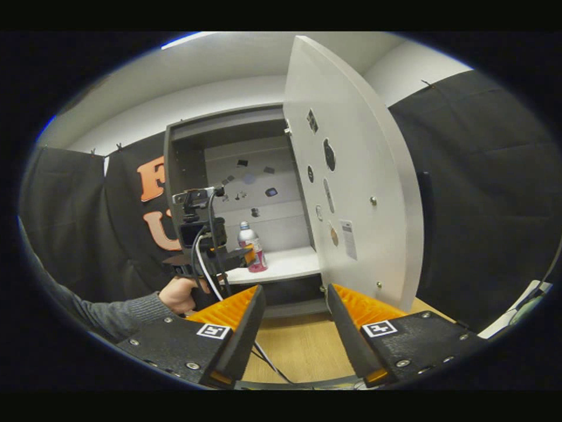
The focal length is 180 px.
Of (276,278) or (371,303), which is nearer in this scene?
(371,303)

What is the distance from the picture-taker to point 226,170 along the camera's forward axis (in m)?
0.771

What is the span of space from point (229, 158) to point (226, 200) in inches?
8.71

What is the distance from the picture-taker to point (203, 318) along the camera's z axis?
0.084 meters

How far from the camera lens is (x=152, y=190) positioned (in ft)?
2.499

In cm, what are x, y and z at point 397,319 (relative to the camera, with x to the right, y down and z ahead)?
(6.3, 6.5, 6.1)

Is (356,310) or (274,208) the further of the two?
(274,208)

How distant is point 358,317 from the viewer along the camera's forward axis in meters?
0.082

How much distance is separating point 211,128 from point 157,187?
0.584m

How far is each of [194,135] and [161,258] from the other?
0.857 meters

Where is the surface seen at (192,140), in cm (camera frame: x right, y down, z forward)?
(-30.2, -27.6, 49.6)

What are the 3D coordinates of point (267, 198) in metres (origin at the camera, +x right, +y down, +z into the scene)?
(-0.062, -0.067, 0.829)

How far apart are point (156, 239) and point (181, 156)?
2.015 feet

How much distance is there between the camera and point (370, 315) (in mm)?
82

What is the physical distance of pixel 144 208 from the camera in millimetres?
743

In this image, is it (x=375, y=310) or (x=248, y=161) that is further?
(x=248, y=161)

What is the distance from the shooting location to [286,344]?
47.8cm

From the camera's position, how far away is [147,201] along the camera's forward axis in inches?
29.62

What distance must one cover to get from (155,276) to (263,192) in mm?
983

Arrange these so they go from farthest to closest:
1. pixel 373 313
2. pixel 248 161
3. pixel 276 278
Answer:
pixel 248 161, pixel 276 278, pixel 373 313

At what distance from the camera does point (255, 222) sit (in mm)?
836

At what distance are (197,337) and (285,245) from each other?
2.701ft

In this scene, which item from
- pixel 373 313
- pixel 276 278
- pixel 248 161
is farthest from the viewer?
pixel 248 161
